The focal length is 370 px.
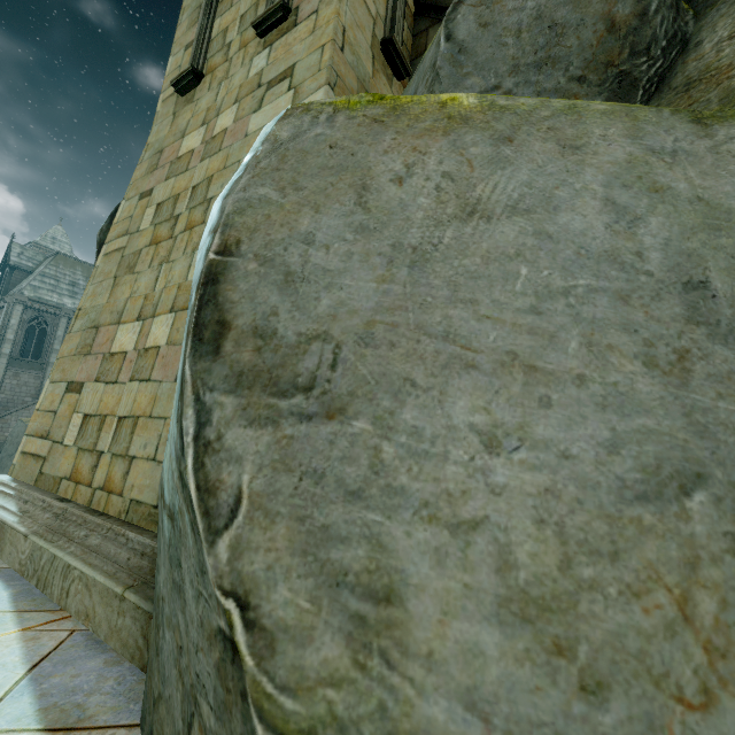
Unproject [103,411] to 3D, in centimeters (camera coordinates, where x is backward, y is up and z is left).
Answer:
(-354, -43, 254)

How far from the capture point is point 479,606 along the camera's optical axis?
724 millimetres

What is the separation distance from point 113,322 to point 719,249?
4.87 metres

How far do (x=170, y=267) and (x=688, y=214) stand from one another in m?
4.02

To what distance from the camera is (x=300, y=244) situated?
113cm

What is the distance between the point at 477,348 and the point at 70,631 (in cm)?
289

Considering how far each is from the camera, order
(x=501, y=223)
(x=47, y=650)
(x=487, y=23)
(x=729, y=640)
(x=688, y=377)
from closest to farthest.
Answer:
(x=729, y=640) → (x=688, y=377) → (x=501, y=223) → (x=47, y=650) → (x=487, y=23)

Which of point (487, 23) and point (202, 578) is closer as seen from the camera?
point (202, 578)

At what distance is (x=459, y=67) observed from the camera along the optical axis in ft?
7.57

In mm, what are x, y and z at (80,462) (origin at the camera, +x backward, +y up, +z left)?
(-3477, -896, 2711)

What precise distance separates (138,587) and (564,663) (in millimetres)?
2277

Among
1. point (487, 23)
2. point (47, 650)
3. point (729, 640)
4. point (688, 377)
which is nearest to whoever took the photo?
point (729, 640)

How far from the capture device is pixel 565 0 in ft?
6.93

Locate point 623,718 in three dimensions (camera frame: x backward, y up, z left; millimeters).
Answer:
(-635, -606, -442)

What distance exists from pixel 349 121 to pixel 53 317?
147ft

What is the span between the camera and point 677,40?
2066 mm

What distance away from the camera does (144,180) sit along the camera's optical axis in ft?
16.3

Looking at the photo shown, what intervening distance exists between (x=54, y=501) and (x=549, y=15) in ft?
16.9

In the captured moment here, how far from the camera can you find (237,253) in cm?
116

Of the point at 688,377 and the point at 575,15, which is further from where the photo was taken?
the point at 575,15

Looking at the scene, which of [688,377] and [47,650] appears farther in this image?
[47,650]

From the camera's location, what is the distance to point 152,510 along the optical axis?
8.80ft

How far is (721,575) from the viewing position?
70cm
